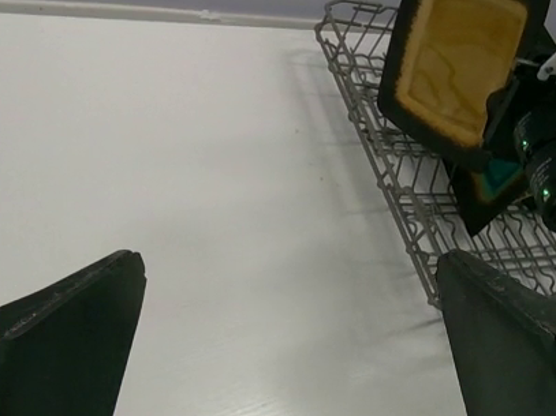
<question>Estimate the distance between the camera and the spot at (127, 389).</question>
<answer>41.6cm</answer>
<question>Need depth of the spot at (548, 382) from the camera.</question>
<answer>8.0cm</answer>
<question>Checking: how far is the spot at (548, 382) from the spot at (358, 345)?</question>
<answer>43.6cm</answer>
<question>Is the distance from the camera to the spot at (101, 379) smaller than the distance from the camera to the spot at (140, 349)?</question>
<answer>Yes</answer>
